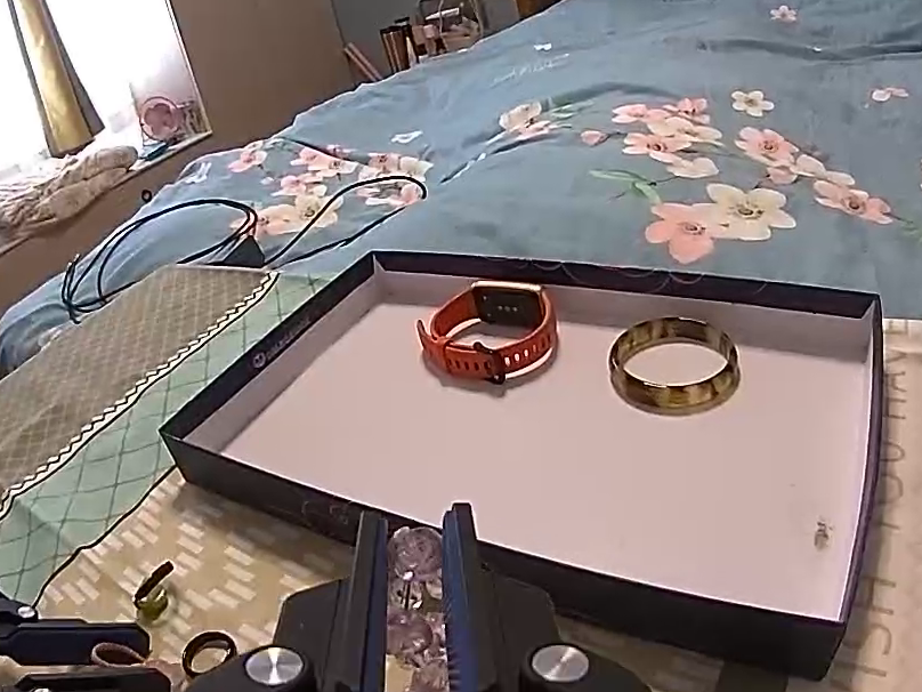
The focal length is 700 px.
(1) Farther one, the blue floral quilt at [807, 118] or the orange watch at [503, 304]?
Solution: blue floral quilt
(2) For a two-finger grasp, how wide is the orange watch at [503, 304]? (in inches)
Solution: 2.7
